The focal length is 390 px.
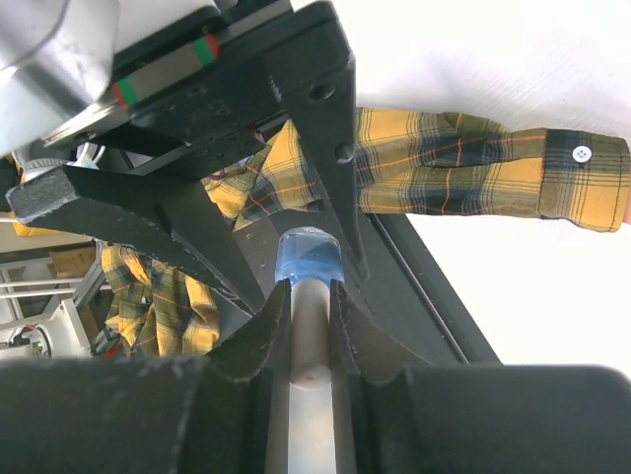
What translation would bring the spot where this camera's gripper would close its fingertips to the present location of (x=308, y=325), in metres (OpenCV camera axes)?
(-0.002, 0.012, -0.014)

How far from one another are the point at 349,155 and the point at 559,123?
0.284 metres

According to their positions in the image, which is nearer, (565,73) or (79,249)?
(565,73)

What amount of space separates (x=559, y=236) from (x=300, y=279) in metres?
0.286

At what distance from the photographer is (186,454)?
0.113ft

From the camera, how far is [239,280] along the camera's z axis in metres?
0.179

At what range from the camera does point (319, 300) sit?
0.149 m

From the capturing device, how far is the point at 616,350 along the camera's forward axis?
1.073 feet

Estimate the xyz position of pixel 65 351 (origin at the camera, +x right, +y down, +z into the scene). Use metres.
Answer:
(-0.572, 0.248, 0.867)

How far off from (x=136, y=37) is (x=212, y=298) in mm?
529

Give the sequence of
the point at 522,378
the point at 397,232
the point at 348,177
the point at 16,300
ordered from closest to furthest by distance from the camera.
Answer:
the point at 522,378 < the point at 348,177 < the point at 397,232 < the point at 16,300

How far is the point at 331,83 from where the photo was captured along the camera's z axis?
107 millimetres

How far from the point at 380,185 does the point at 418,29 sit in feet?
0.529

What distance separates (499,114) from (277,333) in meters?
0.347

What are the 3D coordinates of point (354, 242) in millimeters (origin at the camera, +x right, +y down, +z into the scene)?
(17, 0, 169)

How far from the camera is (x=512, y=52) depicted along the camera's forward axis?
34.2 cm

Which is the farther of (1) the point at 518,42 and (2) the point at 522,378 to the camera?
(1) the point at 518,42

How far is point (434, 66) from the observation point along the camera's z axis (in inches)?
15.08

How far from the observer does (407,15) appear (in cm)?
39.1

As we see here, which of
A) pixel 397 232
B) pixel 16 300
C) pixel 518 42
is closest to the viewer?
pixel 518 42

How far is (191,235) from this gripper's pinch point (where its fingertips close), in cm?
5.3

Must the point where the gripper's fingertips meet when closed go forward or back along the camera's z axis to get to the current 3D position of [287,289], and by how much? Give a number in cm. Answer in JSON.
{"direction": "back", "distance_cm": 2.0}

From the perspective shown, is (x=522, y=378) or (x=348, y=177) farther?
(x=348, y=177)

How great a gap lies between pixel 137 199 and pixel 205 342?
52.5 cm

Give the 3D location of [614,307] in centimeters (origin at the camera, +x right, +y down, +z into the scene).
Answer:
(25.3, 5.6, 32.3)

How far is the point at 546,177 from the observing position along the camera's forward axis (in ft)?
0.965

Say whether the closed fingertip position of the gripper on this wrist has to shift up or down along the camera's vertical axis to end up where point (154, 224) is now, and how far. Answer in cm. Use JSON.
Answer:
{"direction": "up", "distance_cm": 2.4}
